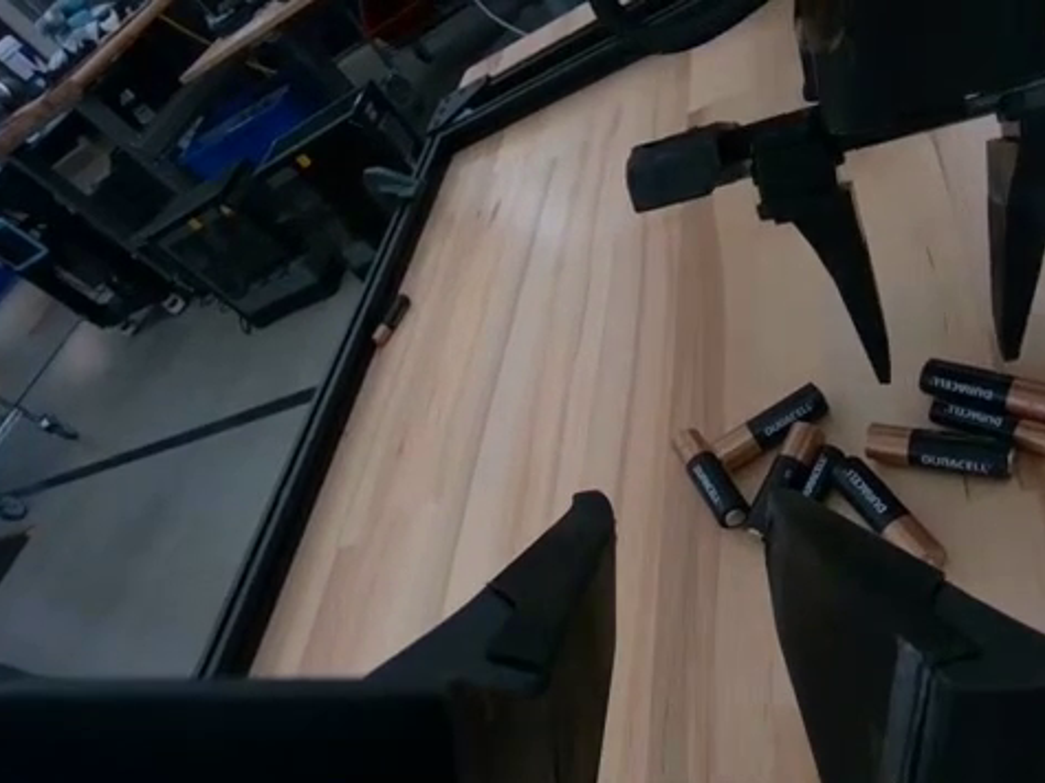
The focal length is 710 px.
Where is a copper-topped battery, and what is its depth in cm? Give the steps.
Location: (757, 436)
Endpoints: (722, 457), (824, 396)
Span in pixels = √((824 - 722)² + (457 - 396)²) = 119 px
Real span ≈ 4.8 cm
Distance = focal length × real span / span in pixels = 710 × 4.8 / 119 = 28.6 cm
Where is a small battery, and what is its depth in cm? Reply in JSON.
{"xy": [949, 451], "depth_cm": 24.5}
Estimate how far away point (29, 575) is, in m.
2.68
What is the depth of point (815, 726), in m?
0.09
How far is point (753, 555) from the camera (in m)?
0.27
